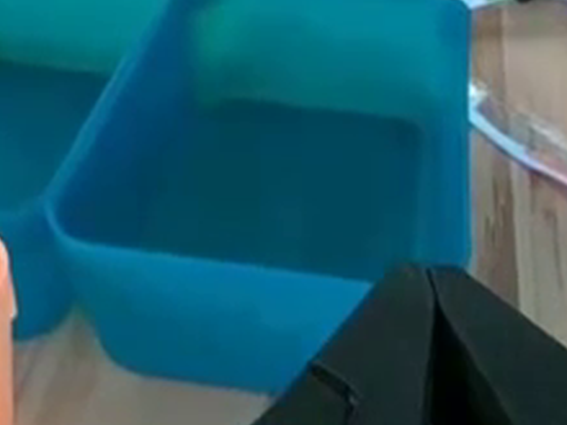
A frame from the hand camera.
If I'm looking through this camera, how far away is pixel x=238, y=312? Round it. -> 26 centimeters.
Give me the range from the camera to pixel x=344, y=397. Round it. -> 7 centimeters.
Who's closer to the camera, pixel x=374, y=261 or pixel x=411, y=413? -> Pixel x=411, y=413.
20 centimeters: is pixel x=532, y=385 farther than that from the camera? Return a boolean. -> False
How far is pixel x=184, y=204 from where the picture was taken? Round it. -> 36 centimeters.
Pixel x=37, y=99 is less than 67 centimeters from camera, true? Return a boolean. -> True
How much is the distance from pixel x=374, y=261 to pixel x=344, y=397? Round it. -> 27 centimeters.
